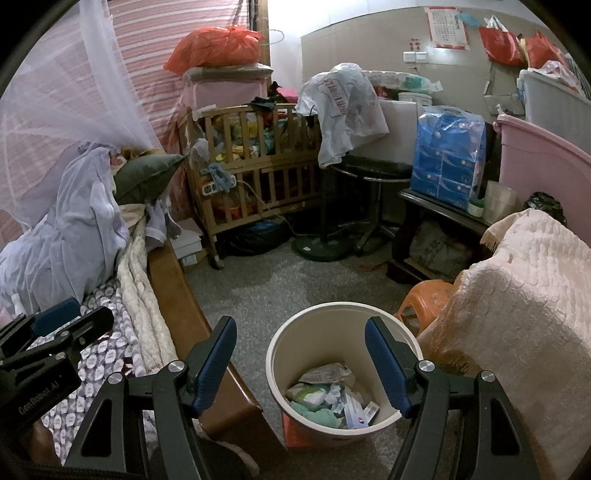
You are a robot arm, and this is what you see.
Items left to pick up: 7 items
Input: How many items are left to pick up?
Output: There are 7 items left to pick up.
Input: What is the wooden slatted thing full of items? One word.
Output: Crib
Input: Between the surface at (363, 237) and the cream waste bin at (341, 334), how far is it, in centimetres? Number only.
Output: 88.9
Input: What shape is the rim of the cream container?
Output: Round, like a circle
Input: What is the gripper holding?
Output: The gripper isn't holding anything.
